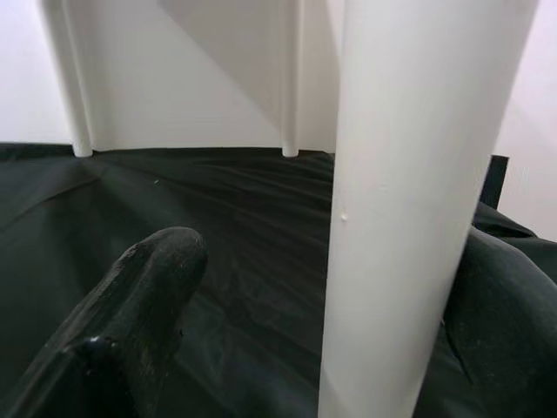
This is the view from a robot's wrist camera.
> Could you estimate how far the point at (287, 147) is from the camera?
56.5 centimetres
> Would you say the point at (477, 175) sits under 4 centimetres away from the camera? (yes/no)
no
> How far into the scene is the point at (414, 131), counting from the camera?
6.2 centimetres
> Work out how far the point at (508, 88) is from the camera's viewpoint.
6.3 centimetres
> Checking: how far is the point at (428, 206) from my camera right now?
6.6 centimetres
> distance from camera to the point at (425, 110)?
6.1 centimetres
> Can you measure the point at (508, 88) to the point at (287, 147)?
50.8 centimetres
